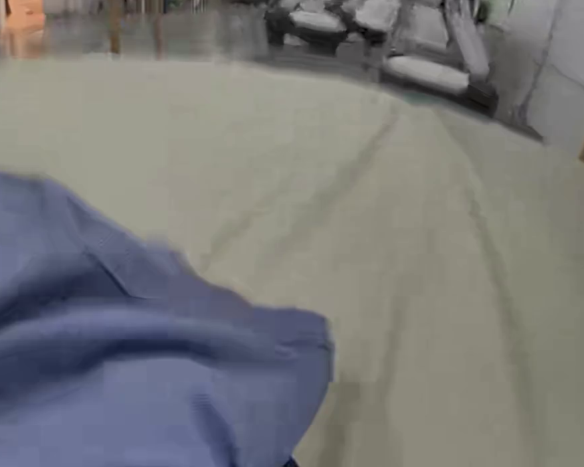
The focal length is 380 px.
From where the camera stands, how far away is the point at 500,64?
313.0 cm

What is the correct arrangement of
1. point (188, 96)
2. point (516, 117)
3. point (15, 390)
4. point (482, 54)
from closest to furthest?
point (15, 390) < point (188, 96) < point (482, 54) < point (516, 117)

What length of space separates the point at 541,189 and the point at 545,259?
217mm

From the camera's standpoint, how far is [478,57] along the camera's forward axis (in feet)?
6.297

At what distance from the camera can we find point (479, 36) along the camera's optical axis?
186.6 cm

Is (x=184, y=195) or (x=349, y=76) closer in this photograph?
(x=184, y=195)

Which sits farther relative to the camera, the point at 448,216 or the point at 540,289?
the point at 448,216

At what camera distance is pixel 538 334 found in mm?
265

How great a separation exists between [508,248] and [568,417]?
0.624ft

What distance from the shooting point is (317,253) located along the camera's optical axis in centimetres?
29.8

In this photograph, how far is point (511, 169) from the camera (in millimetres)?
549

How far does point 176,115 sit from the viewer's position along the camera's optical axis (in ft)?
1.637

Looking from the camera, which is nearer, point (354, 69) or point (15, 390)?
point (15, 390)

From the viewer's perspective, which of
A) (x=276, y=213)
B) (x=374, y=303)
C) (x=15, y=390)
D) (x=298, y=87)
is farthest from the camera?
(x=298, y=87)

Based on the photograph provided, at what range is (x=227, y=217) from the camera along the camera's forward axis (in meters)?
0.320

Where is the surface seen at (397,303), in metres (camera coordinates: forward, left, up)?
(0.267, -0.078, -0.049)

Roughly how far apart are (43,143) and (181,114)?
19.0 centimetres

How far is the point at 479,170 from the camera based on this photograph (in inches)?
20.22

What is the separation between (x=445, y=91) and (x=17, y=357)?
223.1 cm

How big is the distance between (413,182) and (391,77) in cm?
192.2

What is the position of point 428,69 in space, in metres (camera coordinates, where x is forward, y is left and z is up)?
(1.984, -0.778, 0.948)

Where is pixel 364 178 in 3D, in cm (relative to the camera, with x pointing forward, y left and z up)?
(41.6, -8.0, 6.1)

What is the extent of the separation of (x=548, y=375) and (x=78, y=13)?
7.522m
